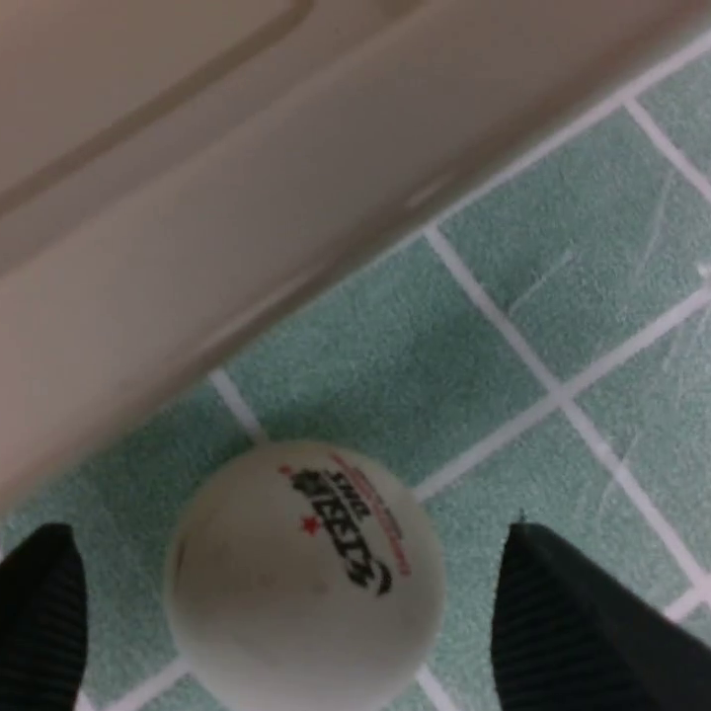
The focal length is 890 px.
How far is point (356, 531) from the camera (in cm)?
11.4
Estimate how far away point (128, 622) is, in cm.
14.2
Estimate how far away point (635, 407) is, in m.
0.16
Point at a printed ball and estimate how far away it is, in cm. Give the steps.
Pixel: (307, 577)
Opposite edges: (163, 572), (444, 572)
Size in the image = 444 - 163 = 281 px
Actual size ~ 3.8 cm
Depth = focal length * actual size / size in the image = 890 * 3.8 / 281 = 12.0 cm
